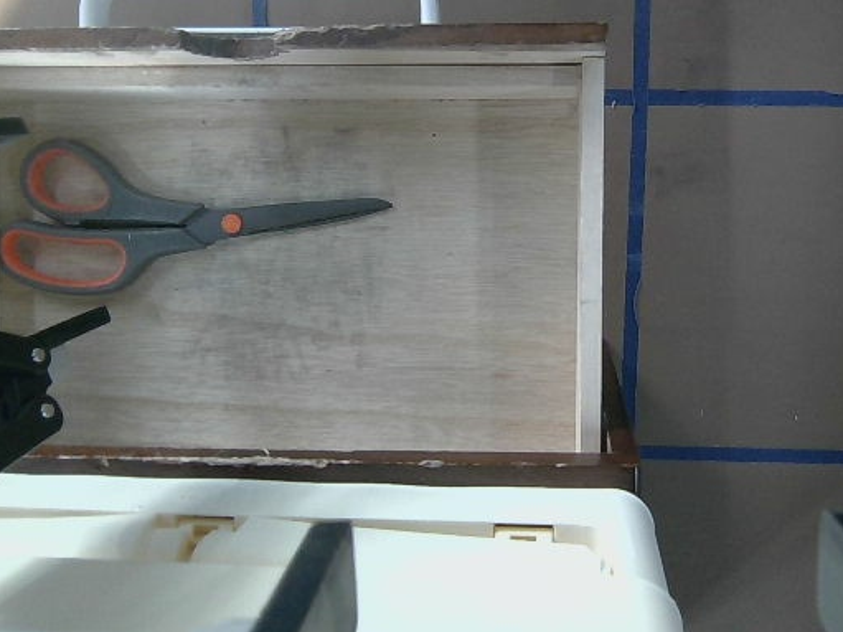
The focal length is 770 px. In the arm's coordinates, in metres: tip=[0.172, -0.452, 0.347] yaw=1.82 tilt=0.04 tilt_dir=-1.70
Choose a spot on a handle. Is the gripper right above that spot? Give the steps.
Handle: at (68, 259)
Spot straight below the gripper: (568, 330)
Error right in the picture: about -0.250 m
Error up in the picture: about 0.039 m
Picture right, in the arm's axes = (cos(yaw), sin(yaw)) = (cos(1.82), sin(1.82)) = (-0.247, 0.969)
Picture up, in the arm's axes = (-sin(yaw), cos(yaw)) = (-0.969, -0.247)
Move = error right * picture right + error up * picture up = -0.250 * (-0.247, 0.969) + 0.039 * (-0.969, -0.247) = (0.024, -0.252) m
New position = tip + move = (0.172, -0.452) + (0.024, -0.252) = (0.196, -0.704) m
Length of the move = sqrt(0.024^2 + (-0.252)^2) = 0.253 m
Lined up (within 0.02 m)? 0.253 >= 0.02, so no
